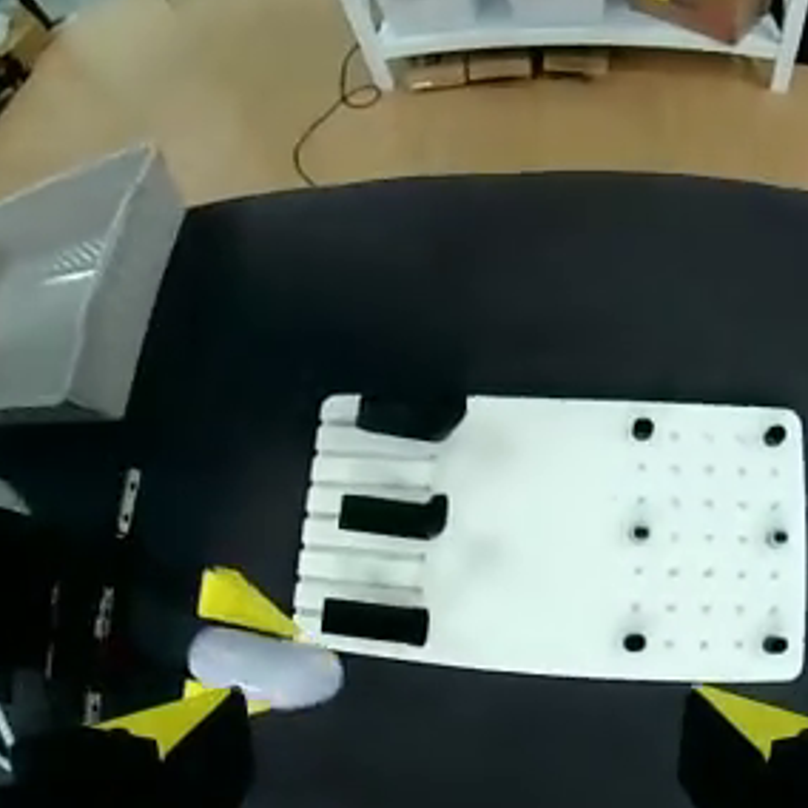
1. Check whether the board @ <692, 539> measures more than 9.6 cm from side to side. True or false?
true
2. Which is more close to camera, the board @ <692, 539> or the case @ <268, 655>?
That would be the case.
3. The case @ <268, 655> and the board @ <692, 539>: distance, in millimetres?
About 230 mm, straight-line.
